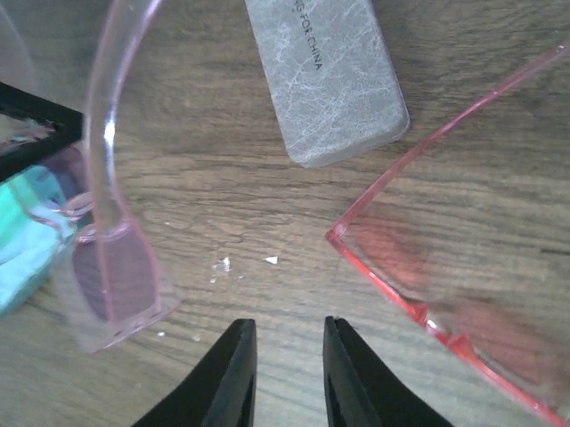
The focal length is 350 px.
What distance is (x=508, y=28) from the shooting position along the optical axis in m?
0.18

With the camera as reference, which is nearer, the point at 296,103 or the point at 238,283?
the point at 296,103

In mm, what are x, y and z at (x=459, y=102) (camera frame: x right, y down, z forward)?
(98, -62, 192)

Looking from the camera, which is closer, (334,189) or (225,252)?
(334,189)

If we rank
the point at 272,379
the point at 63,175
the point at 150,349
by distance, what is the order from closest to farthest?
the point at 272,379 → the point at 150,349 → the point at 63,175

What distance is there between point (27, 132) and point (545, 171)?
28.9 cm

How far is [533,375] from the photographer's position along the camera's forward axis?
0.18 m

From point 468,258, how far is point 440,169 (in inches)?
2.04

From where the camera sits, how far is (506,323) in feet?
0.60

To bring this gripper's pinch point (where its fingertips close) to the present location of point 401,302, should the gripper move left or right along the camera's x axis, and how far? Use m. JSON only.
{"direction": "right", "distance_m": 0.068}

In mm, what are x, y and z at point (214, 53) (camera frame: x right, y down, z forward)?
(-51, -117, 254)

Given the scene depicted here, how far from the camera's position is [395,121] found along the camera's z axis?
17.3cm

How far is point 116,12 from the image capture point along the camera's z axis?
0.29 m

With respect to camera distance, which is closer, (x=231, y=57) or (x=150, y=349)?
(x=231, y=57)

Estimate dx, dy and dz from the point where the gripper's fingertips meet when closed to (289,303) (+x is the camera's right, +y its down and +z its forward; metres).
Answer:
(0.003, 0.026, 0.137)

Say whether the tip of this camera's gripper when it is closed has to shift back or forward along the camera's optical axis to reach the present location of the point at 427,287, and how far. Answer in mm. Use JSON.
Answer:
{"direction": "forward", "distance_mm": 103}

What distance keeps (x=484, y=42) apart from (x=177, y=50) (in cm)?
21.0

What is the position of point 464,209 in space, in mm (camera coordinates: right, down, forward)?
(100, -2, 191)

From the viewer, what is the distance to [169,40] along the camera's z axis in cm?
27.0

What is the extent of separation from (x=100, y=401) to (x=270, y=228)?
0.23m

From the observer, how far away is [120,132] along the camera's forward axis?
290 mm

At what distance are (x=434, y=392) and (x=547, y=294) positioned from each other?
81mm

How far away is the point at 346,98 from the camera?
0.595ft

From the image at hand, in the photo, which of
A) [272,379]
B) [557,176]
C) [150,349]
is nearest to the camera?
[557,176]

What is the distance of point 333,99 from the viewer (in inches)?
7.25

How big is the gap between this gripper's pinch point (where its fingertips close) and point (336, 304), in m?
0.13

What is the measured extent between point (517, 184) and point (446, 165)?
0.119ft
